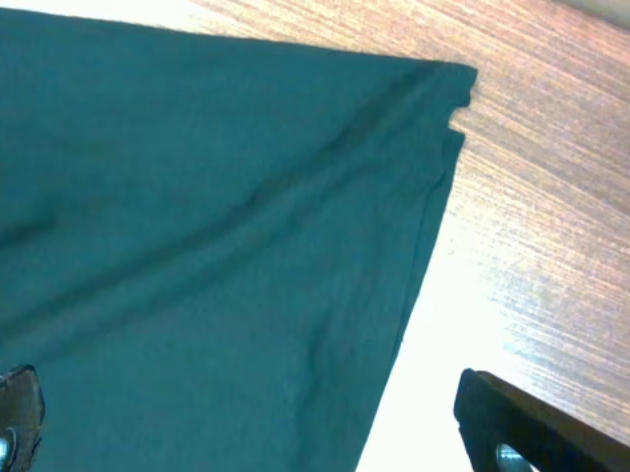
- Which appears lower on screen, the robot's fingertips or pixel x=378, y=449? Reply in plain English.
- Pixel x=378, y=449 is lower in the picture.
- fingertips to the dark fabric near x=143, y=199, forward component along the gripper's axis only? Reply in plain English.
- Only counting the approach direction, the dark fabric near x=143, y=199 is forward of the fingertip plane by 17.7 cm.
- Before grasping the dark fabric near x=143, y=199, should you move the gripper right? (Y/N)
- N
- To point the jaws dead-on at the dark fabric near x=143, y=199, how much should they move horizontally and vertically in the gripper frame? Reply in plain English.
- The alignment correction needed for the dark fabric near x=143, y=199 in the gripper's frame is 7.2 cm to the left and 2.1 cm down.
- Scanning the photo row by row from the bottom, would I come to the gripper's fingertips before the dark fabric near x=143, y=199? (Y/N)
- Y.
